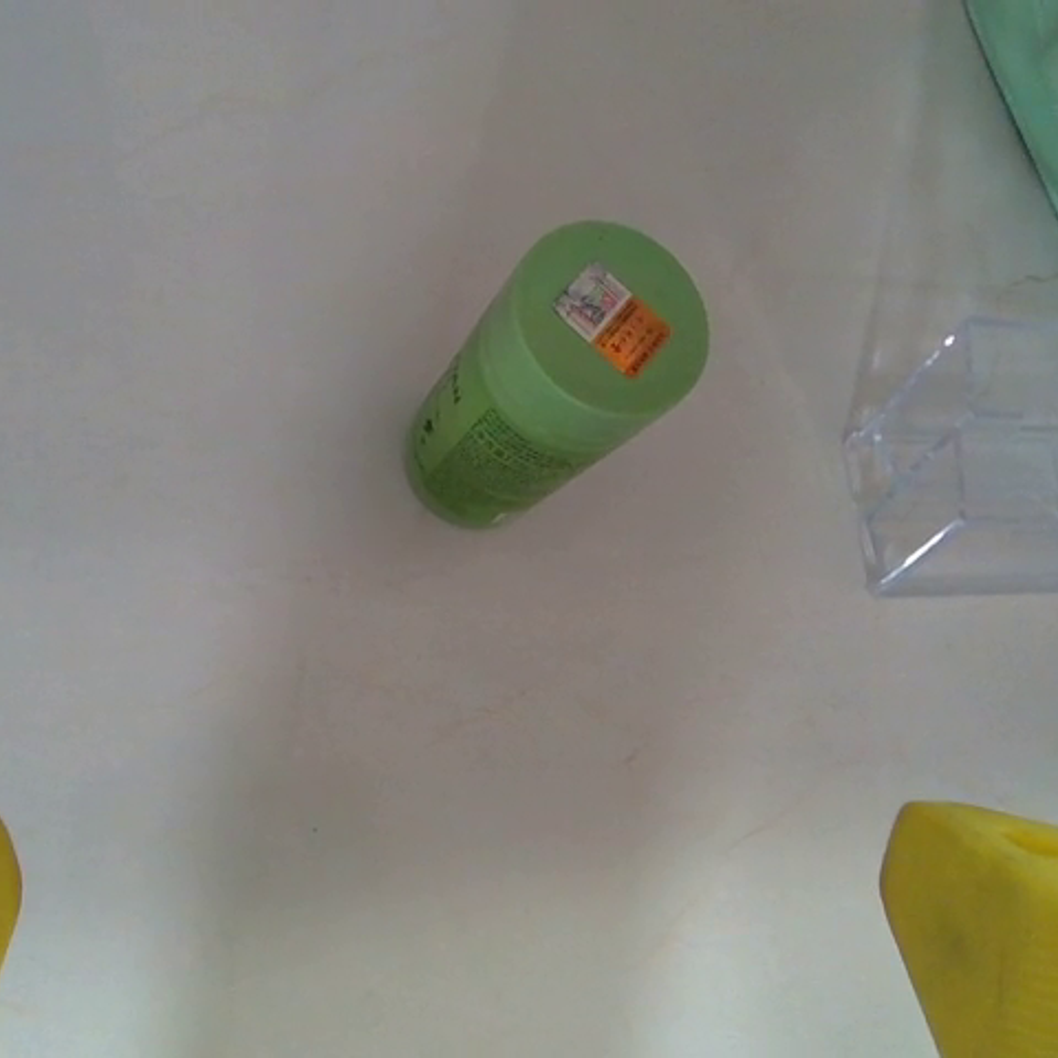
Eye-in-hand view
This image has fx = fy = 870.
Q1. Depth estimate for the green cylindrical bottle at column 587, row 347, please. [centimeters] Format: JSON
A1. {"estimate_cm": 19.1}

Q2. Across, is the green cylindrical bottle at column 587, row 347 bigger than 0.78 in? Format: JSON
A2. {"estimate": true}

